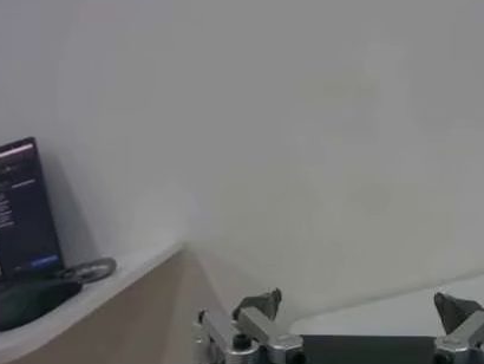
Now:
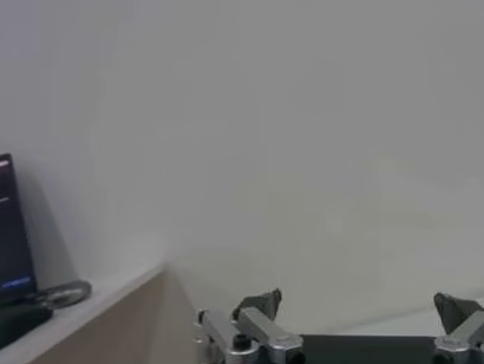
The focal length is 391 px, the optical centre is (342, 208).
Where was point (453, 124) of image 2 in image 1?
[465, 102]
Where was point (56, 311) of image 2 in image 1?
[85, 285]
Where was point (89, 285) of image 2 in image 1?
[113, 261]
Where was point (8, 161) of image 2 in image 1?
[33, 144]
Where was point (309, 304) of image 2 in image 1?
[324, 280]
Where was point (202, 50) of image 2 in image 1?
[216, 31]
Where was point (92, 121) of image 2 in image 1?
[111, 103]
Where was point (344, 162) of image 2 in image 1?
[356, 141]
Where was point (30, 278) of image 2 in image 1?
[57, 256]
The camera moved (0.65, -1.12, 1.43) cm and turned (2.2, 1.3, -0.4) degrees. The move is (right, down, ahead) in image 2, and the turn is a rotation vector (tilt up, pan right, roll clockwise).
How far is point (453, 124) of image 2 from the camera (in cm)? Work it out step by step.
Same point in image 1: (465, 102)
Lens distortion: small
Without the rotation = (465, 102) rotated by (-2.2, -1.3, 0.4) degrees = (455, 119)
Disparity in y = 119 - 124 = -5 px, too small to triangulate
Estimated depth ≈ 61.2 cm
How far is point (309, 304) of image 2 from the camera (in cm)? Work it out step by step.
Same point in image 1: (324, 280)
Lens distortion: small
Without the rotation = (324, 280) rotated by (-2.2, -1.3, 0.4) degrees = (314, 296)
Disparity in y = 296 - 304 = -8 px, too small to triangulate
Estimated depth ≈ 68.5 cm
